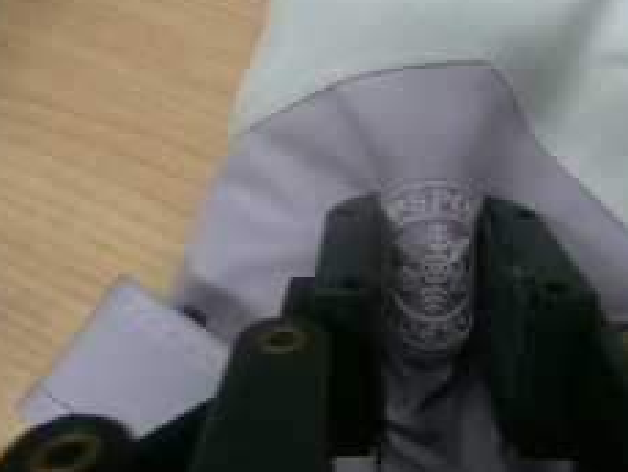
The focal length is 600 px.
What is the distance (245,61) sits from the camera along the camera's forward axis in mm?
199

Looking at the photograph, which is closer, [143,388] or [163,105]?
[143,388]

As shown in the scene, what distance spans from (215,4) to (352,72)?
0.14 m

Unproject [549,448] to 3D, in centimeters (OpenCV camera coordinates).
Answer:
(3.1, 2.8, 7.6)

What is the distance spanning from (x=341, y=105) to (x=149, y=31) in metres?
0.15

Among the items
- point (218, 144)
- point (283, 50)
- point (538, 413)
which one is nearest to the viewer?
point (538, 413)

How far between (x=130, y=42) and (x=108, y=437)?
18.9cm

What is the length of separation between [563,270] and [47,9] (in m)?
0.22

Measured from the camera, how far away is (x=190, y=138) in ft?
0.64

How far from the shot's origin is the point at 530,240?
0.265 ft

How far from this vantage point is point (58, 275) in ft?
0.62

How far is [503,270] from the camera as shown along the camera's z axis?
78mm

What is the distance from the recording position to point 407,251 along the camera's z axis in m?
0.09

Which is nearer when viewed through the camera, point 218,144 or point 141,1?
point 218,144

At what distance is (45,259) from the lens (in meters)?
0.19

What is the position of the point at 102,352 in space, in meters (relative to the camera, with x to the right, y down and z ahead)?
(-0.029, 0.016, 0.086)

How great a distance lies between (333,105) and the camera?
0.09m

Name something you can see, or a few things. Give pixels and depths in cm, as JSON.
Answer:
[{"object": "snowflake badge", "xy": [426, 270], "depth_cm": 8.8}]
